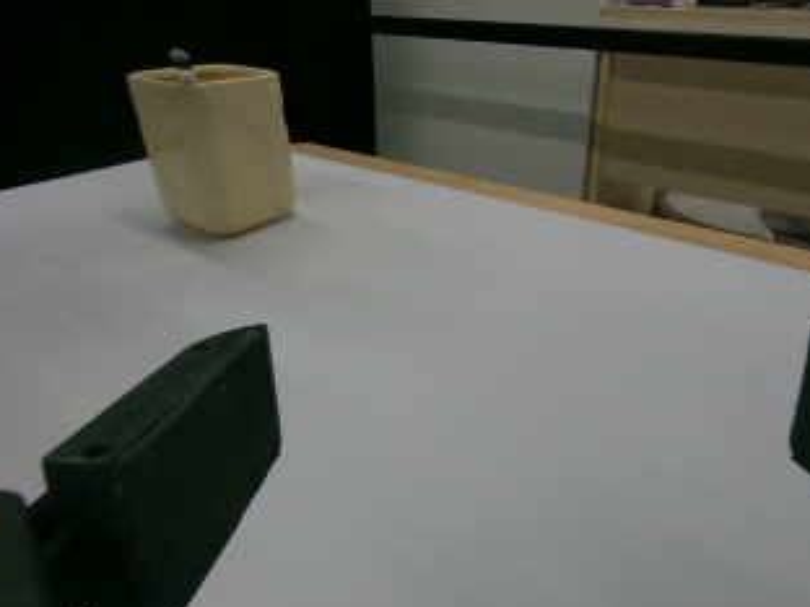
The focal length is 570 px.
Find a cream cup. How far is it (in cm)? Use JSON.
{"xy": [214, 149], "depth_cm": 38.4}
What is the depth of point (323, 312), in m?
0.328
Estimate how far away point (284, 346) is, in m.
0.295
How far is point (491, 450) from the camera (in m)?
0.232
